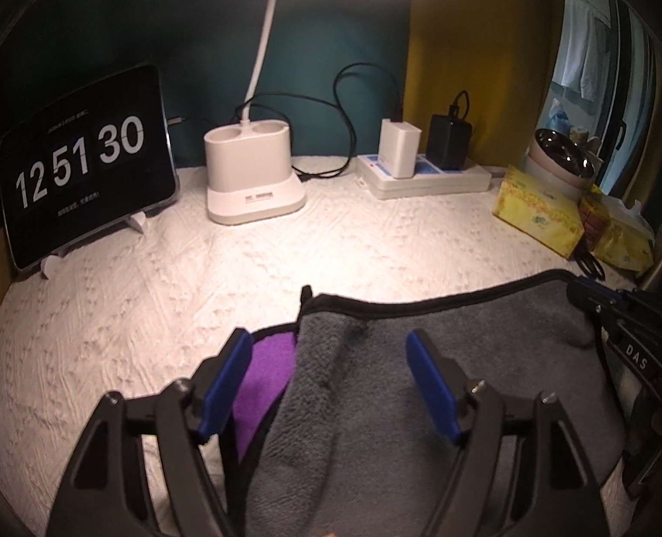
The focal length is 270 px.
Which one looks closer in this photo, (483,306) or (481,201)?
(483,306)

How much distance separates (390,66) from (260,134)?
0.599 ft

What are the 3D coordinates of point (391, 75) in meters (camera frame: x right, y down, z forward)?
(0.075, -0.238, 0.256)

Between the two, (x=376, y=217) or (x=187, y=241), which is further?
(x=376, y=217)

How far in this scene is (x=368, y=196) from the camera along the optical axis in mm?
282

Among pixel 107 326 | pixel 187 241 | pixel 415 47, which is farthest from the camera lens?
pixel 415 47

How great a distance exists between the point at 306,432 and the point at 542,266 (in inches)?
10.98

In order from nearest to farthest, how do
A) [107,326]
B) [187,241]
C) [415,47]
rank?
[107,326] → [187,241] → [415,47]

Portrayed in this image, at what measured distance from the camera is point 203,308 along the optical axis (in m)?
0.167

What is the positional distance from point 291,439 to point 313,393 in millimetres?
23

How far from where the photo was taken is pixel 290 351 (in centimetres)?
15.0

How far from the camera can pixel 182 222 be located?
0.232 meters

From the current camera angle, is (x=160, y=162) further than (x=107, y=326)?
Yes

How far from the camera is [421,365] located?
93mm

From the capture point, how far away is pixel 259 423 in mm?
115

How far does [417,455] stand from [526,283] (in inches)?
6.99

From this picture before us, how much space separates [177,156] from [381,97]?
10.81 inches

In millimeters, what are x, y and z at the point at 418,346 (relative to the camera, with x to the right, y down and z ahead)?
(34, 31, 96)

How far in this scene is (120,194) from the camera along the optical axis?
206 mm

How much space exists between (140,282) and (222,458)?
15.4cm

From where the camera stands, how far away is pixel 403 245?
8.93 inches

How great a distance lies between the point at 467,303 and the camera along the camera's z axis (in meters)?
0.172

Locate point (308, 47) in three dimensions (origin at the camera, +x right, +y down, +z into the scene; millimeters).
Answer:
(-23, -238, 211)
